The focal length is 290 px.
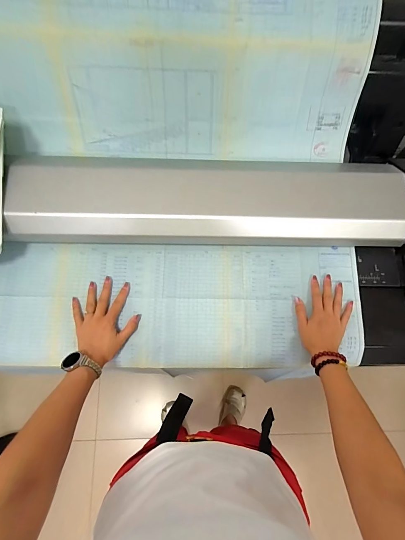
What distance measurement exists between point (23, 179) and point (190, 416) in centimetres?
122.3

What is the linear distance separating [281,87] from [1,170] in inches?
24.05

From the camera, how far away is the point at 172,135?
0.725 m

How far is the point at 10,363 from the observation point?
63.1cm

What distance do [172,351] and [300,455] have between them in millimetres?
982

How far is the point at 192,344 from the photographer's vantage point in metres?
0.588

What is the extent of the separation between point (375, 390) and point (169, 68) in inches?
76.96

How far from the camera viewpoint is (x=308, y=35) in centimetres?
63.0

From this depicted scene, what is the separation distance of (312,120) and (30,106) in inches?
24.88

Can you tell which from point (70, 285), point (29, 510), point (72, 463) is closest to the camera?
point (29, 510)

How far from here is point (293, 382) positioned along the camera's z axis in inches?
50.16

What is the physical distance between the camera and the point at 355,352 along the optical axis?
0.580 metres

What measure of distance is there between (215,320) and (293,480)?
35.4cm

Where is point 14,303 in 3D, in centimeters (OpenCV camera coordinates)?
(-40.8, 8.2, 63.8)

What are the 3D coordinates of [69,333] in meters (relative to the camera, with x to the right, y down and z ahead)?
(-0.279, 0.141, 0.606)

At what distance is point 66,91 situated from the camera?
681 millimetres

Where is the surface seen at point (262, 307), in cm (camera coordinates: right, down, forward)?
(13.0, 8.7, 61.0)

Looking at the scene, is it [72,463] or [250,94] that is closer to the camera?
[250,94]

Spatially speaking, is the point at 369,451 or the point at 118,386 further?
the point at 118,386

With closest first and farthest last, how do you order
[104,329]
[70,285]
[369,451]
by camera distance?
1. [369,451]
2. [104,329]
3. [70,285]

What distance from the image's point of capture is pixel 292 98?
2.238ft

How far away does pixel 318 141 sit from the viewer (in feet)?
2.386

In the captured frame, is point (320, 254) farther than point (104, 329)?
Yes
